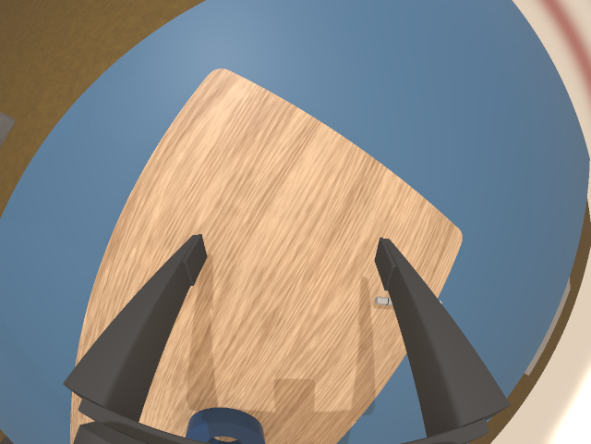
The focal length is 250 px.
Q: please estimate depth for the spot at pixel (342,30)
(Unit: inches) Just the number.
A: 6.8
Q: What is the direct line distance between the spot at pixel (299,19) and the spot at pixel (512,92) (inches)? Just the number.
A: 13.1
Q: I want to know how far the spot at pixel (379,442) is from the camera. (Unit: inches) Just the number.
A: 7.6
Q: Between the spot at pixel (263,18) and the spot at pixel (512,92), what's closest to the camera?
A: spot at pixel (263,18)
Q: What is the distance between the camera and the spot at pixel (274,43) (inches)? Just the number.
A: 6.4
